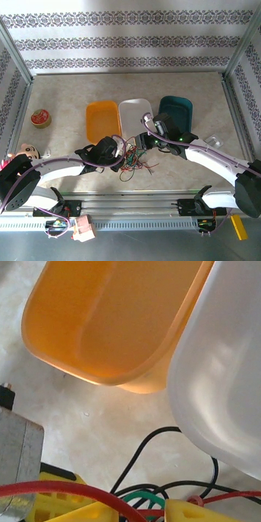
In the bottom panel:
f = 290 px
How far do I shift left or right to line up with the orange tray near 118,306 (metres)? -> 0.022 metres to the left
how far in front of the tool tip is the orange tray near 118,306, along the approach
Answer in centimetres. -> roughly 24.5 centimetres
